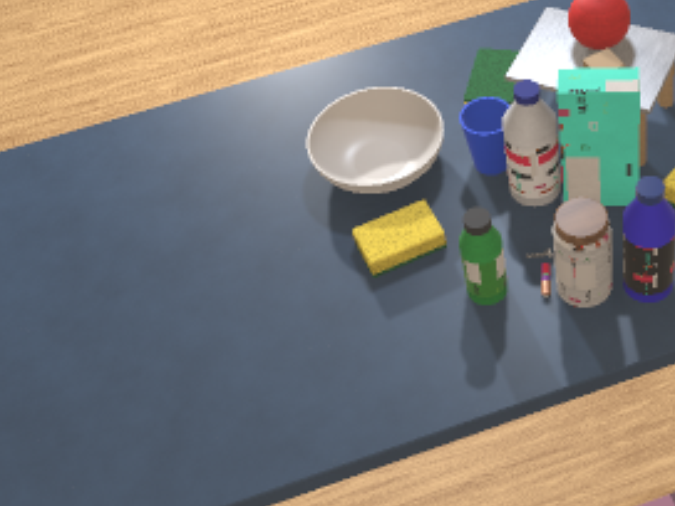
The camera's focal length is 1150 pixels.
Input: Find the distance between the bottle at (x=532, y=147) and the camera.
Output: 1.31 m.
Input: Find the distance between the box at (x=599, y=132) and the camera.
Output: 1.27 m.
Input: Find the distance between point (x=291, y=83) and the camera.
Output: 1.61 m.
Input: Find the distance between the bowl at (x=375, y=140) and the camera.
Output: 1.50 m.
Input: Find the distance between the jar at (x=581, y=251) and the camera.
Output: 1.20 m.
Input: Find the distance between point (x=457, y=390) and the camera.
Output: 1.25 m.
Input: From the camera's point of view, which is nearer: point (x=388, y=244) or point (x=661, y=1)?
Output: Point (x=388, y=244).
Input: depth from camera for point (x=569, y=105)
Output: 1.24 m.
